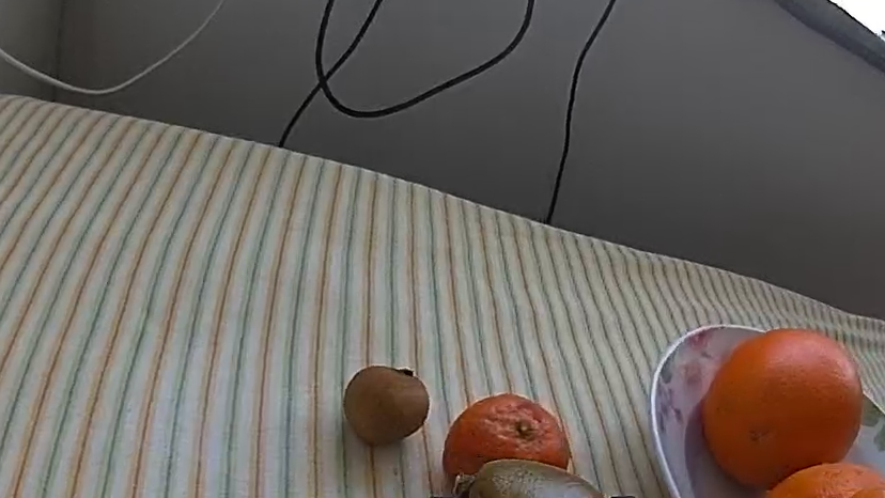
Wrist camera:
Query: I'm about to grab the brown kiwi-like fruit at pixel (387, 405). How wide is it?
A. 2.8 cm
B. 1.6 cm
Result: A. 2.8 cm
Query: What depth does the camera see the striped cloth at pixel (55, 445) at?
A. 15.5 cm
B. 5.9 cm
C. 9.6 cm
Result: A. 15.5 cm
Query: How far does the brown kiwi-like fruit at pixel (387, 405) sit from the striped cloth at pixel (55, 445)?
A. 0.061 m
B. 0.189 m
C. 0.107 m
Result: C. 0.107 m
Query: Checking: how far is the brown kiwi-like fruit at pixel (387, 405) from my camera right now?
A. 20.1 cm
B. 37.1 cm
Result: A. 20.1 cm
